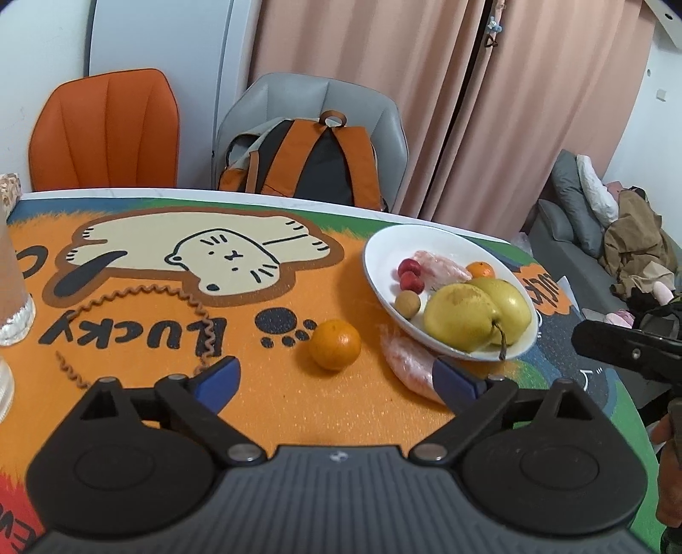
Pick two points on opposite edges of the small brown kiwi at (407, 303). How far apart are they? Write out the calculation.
Physical size ≈ 2.5 cm
Edges: (398, 294), (417, 313)
Size in the image = √((417 - 398)² + (313 - 294)²) = 27 px
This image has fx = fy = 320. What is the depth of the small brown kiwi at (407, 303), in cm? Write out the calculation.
Depth = focal length · physical size / size in the image = 320 · 2.5 / 27 = 29.6 cm
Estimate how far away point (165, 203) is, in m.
0.385
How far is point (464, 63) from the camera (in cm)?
115.0
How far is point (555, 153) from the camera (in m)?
1.562
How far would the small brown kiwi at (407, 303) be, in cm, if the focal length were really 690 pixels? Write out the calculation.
Depth = focal length · physical size / size in the image = 690 · 2.5 / 27 = 63.9 cm
